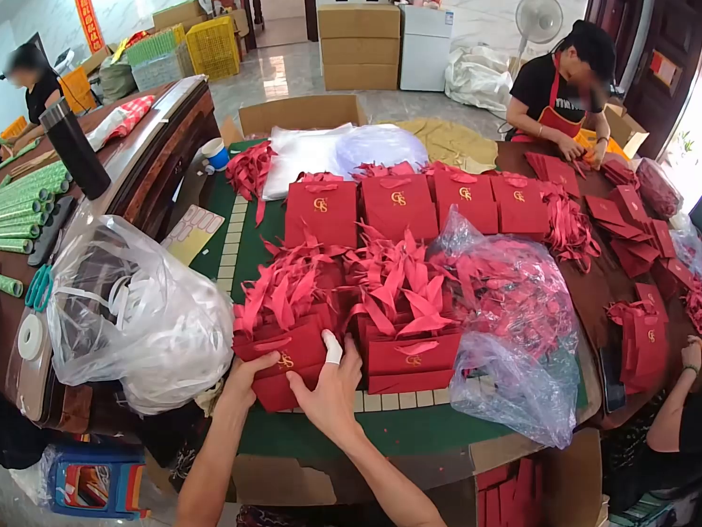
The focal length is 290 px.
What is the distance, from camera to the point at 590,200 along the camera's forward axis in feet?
2.337

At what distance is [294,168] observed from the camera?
71.3cm

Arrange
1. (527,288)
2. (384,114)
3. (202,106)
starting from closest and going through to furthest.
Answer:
(527,288), (202,106), (384,114)

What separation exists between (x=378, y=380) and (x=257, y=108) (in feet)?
4.026

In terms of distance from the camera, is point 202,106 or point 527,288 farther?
point 202,106

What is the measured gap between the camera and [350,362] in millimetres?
407

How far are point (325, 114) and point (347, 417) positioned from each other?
119.6cm

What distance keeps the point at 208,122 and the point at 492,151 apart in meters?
0.884

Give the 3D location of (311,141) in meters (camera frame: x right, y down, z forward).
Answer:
(-0.100, -0.317, 0.709)

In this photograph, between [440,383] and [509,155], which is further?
[509,155]

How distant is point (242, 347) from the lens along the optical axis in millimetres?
419

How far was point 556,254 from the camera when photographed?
610 millimetres

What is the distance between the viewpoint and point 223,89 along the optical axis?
197.7 centimetres

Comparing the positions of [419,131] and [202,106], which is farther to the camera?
[419,131]

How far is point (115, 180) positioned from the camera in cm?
40.5

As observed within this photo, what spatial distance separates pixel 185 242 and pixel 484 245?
2.166 ft

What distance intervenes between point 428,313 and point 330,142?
1.667 feet

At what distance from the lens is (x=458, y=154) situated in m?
0.782

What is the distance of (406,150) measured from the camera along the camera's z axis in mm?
734

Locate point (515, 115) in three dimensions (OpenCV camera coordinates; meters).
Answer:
(0.599, -0.526, 0.828)

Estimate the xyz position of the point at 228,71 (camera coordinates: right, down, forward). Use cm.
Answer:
(-110.5, -174.3, 205.8)

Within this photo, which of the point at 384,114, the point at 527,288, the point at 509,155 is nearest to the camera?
the point at 527,288

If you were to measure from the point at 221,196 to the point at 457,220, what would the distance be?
586mm
